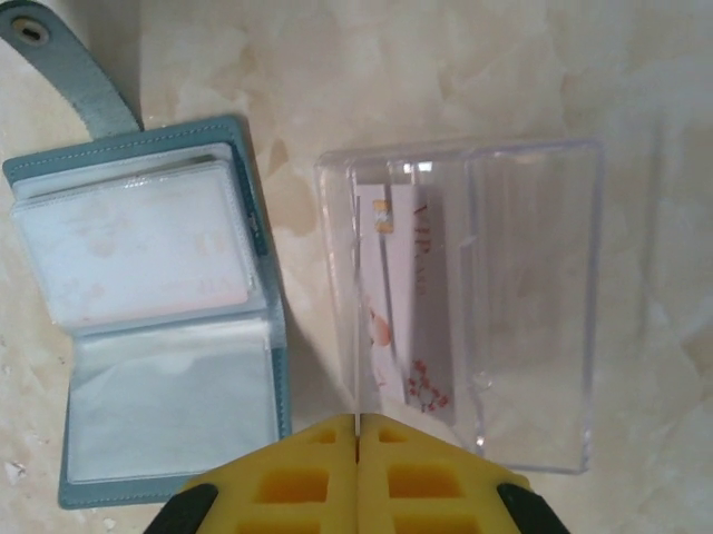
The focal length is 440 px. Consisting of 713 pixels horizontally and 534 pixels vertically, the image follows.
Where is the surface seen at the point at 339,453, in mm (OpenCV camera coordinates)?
(-3, 30, 73)

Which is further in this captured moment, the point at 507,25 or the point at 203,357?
the point at 203,357

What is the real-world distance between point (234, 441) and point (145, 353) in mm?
56

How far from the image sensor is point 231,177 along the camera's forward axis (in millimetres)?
169

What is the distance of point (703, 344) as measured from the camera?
0.610ft

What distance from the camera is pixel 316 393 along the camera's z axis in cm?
20.7

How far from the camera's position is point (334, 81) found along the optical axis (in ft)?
0.546

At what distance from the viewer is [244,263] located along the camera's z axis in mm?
178

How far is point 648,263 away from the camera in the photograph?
178 millimetres

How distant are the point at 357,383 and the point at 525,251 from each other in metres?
0.095

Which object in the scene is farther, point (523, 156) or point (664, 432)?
point (664, 432)

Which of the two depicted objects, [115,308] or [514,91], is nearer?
[514,91]

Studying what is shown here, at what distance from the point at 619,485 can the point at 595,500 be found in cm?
1.4

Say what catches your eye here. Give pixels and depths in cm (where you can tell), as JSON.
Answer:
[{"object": "card holder", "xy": [156, 312], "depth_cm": 18.7}, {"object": "clear plastic tray", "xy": [524, 300]}]

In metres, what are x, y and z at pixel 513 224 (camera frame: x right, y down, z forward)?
(0.063, -0.019, 0.177)

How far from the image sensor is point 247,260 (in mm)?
177

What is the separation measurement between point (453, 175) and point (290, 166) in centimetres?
6.5

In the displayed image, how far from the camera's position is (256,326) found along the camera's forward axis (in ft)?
0.620
